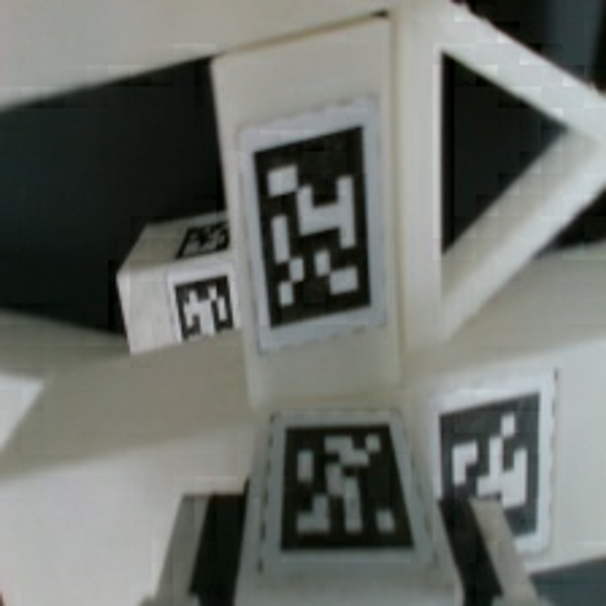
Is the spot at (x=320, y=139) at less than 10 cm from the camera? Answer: yes
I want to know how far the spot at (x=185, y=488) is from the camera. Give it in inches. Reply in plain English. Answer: The range from the camera to the spot at (x=185, y=488) is 3.5 in.
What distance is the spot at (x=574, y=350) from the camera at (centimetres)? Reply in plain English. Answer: Measured from the camera, the spot at (x=574, y=350) is 8.3 cm away.
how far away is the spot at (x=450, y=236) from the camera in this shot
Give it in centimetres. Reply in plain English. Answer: Along the camera's viewing axis, the spot at (x=450, y=236) is 17.5 cm out.
